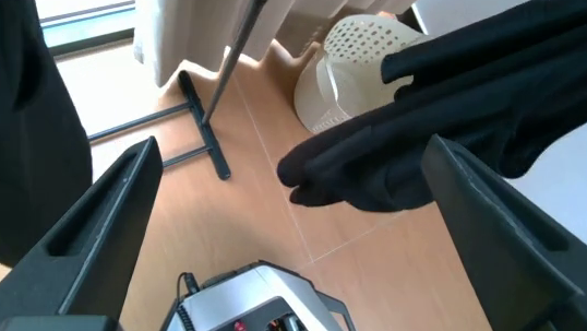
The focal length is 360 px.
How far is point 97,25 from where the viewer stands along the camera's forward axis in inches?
43.73

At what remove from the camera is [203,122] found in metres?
1.14

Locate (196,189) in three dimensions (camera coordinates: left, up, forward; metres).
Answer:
(0.322, -0.078, 1.167)

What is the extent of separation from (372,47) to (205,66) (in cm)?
58.6

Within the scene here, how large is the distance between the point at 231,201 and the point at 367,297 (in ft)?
1.97

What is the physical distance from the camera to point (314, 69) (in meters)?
1.11

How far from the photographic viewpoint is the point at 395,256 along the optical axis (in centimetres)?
138.5

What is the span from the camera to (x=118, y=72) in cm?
115.3

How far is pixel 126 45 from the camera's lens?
118.2 centimetres

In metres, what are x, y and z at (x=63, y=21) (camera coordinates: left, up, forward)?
(0.727, 0.457, 1.072)

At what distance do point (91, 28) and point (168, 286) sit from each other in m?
0.86

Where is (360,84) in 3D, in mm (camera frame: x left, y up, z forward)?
(-261, 321, 1438)

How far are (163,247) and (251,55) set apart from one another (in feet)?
2.29

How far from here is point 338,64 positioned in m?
1.40

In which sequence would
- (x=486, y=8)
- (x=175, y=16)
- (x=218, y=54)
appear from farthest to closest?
(x=486, y=8) → (x=218, y=54) → (x=175, y=16)

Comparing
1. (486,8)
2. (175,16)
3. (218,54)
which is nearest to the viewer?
(175,16)

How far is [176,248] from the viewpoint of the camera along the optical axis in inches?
43.51

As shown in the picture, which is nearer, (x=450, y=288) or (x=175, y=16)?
(x=175, y=16)

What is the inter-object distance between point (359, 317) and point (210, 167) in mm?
742

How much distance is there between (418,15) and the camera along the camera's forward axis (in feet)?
5.03

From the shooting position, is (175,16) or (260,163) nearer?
(175,16)

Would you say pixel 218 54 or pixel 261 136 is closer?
pixel 218 54

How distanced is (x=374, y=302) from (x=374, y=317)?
0.05 m
